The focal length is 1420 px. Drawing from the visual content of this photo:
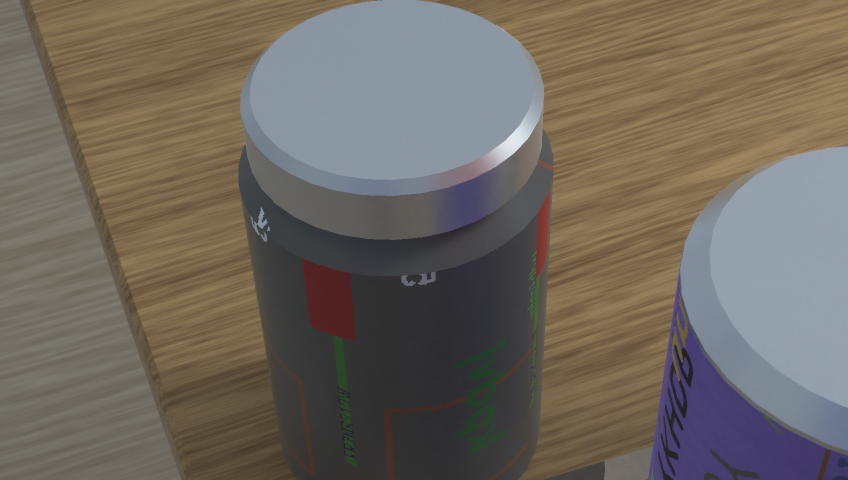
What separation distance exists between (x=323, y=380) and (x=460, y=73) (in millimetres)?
69

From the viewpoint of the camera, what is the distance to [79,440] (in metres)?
1.44

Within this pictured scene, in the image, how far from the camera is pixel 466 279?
266mm

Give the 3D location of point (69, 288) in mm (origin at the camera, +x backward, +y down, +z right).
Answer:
(-1588, 54, -397)

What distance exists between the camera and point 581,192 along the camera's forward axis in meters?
0.41

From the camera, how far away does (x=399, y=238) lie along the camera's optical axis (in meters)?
0.26

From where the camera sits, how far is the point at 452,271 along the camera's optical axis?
26.3 cm

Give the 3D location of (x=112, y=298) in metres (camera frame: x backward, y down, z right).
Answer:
(-1.575, 0.065, -0.346)

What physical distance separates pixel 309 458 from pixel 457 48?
10.0 centimetres

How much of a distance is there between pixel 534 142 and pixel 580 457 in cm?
10.5

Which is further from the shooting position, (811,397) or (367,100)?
(367,100)

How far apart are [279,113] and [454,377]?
2.54 inches

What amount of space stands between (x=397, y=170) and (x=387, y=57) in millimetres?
33

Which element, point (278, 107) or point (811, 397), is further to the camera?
point (278, 107)

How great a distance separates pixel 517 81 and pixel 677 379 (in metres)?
0.07

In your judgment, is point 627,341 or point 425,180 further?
point 627,341

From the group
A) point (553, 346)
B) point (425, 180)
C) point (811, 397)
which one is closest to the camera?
point (811, 397)

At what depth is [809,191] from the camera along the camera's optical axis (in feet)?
0.74

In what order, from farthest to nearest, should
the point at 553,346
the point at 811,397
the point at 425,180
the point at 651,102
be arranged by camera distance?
the point at 651,102
the point at 553,346
the point at 425,180
the point at 811,397

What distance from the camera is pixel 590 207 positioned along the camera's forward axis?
0.40 meters

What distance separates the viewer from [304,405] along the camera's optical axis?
301mm

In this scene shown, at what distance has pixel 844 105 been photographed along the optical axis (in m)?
0.43

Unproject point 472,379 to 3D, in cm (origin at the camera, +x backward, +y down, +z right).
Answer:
(-28.8, 2.8, 1.0)
